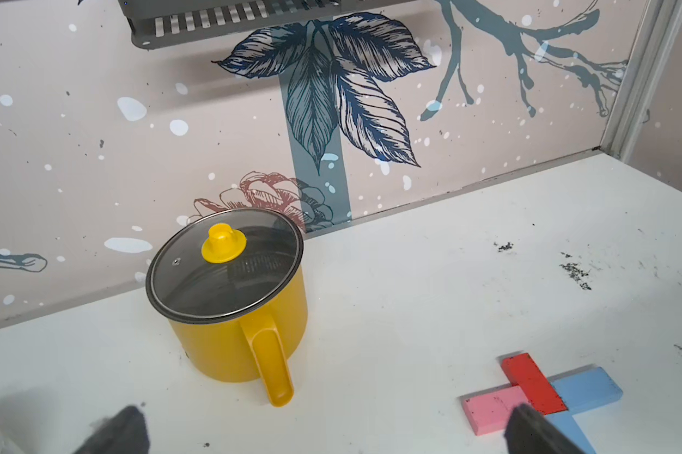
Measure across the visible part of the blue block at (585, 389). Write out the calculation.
Real span ≈ 5.7 cm
Endpoints: (561, 398), (613, 381)
Span in pixels = √((613 - 561)² + (398 - 381)²) = 55 px
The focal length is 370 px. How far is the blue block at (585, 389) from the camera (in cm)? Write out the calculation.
Distance from the camera = focal length · real span / span in pixels = 370 · 5.7 / 55 = 38.3 cm
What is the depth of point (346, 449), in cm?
36.0
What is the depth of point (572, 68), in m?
0.66
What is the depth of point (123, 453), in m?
0.09
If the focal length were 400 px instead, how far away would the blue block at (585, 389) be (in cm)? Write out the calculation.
Distance from the camera = focal length · real span / span in pixels = 400 · 5.7 / 55 = 41.5 cm
